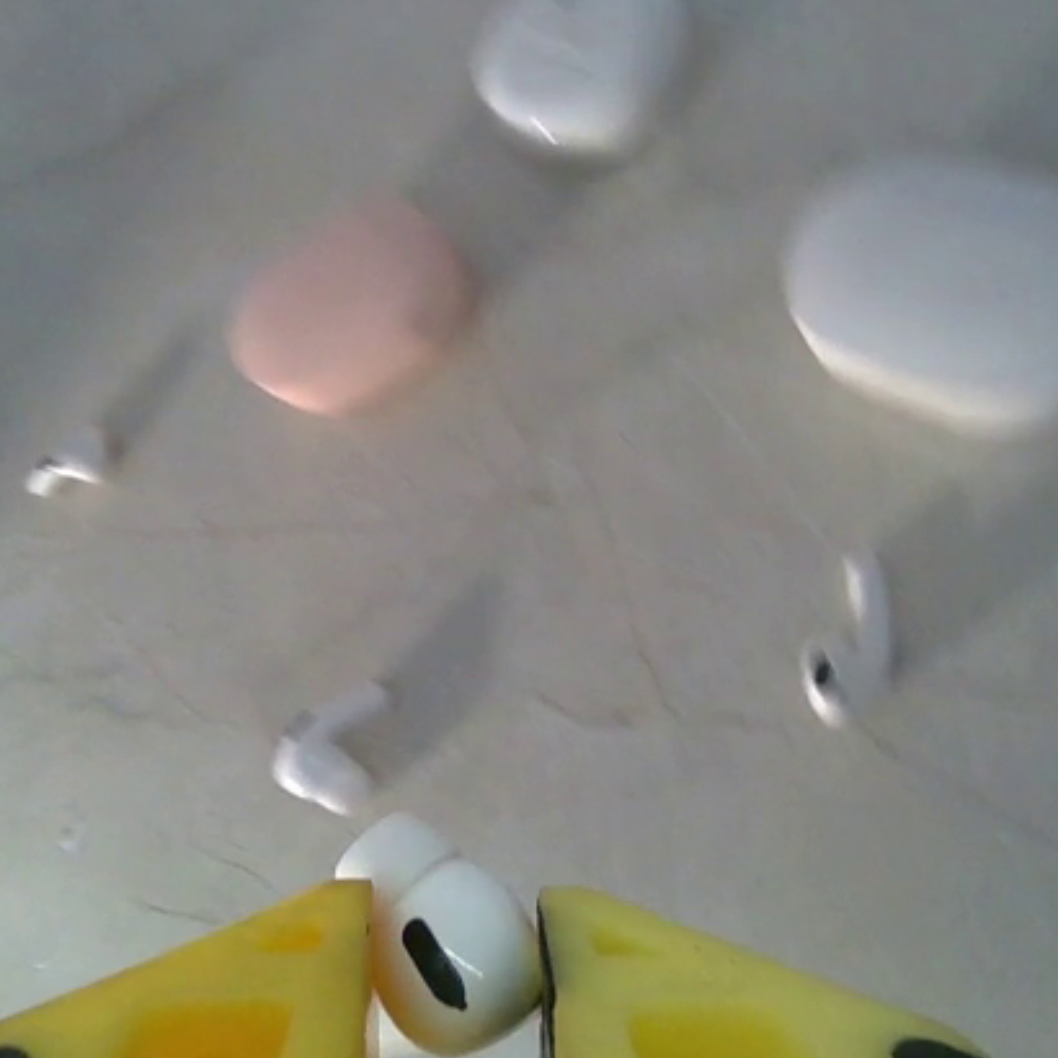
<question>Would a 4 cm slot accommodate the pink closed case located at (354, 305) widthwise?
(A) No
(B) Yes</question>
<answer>(A)</answer>
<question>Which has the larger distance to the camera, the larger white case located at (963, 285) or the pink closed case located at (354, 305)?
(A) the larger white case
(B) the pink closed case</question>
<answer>(B)</answer>
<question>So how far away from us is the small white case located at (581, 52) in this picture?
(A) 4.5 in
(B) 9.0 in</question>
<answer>(B)</answer>
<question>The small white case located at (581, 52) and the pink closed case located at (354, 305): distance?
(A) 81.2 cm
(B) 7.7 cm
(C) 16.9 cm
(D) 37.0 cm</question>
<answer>(B)</answer>
